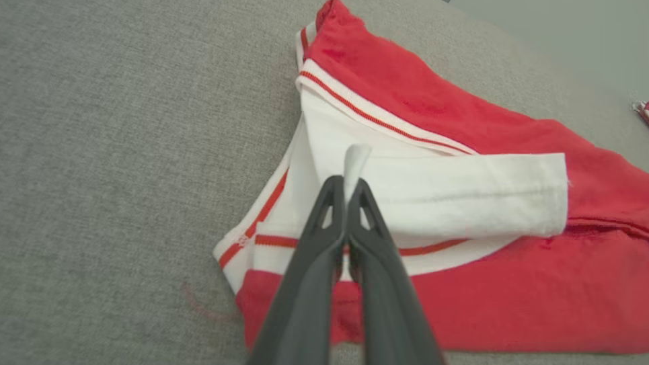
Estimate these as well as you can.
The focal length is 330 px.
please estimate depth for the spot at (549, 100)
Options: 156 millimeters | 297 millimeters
297 millimeters
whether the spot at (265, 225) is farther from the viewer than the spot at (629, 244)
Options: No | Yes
No
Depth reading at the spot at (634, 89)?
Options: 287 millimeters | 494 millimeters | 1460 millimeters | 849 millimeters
849 millimeters
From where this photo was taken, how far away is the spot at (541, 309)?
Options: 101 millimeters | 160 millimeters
160 millimeters
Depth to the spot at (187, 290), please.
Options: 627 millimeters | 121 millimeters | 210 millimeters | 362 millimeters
121 millimeters
